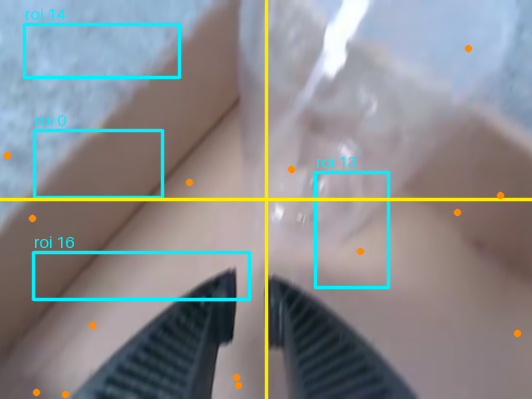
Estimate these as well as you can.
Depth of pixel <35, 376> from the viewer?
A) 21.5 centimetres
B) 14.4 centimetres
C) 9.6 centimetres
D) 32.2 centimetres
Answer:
B) 14.4 centimetres
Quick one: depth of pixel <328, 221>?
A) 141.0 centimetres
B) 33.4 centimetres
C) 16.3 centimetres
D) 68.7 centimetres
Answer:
C) 16.3 centimetres
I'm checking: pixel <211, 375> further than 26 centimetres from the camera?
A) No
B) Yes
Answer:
A) No
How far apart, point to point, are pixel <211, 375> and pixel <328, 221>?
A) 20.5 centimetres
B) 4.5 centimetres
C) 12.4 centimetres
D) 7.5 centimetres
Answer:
D) 7.5 centimetres
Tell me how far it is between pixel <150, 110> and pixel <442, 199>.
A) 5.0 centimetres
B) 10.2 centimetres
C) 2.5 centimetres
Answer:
B) 10.2 centimetres
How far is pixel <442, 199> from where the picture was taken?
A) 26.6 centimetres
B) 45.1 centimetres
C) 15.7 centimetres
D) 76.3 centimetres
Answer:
C) 15.7 centimetres
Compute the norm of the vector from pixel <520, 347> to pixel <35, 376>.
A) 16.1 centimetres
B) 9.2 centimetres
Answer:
A) 16.1 centimetres
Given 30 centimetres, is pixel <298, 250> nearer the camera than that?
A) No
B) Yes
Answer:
B) Yes
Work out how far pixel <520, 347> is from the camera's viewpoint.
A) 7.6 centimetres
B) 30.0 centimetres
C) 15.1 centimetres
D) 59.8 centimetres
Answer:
C) 15.1 centimetres
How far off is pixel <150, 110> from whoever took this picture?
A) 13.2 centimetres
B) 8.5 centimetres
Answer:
A) 13.2 centimetres
